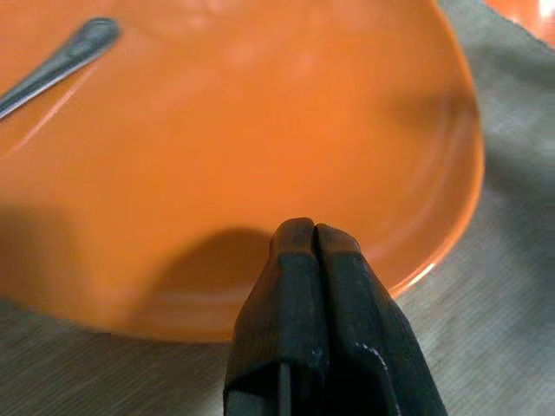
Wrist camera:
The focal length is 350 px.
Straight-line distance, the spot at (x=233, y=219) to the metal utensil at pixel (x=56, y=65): 4 inches.
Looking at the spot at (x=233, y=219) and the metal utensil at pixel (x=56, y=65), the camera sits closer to the spot at (x=233, y=219).
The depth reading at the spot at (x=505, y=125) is 6 inches.
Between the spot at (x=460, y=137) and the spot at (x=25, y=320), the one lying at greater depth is the spot at (x=460, y=137).
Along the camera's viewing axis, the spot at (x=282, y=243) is 3 inches out.
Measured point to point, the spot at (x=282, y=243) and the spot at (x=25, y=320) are 3 inches apart.
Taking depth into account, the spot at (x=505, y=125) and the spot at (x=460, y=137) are 1 inch apart.
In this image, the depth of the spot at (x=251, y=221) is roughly 5 inches.
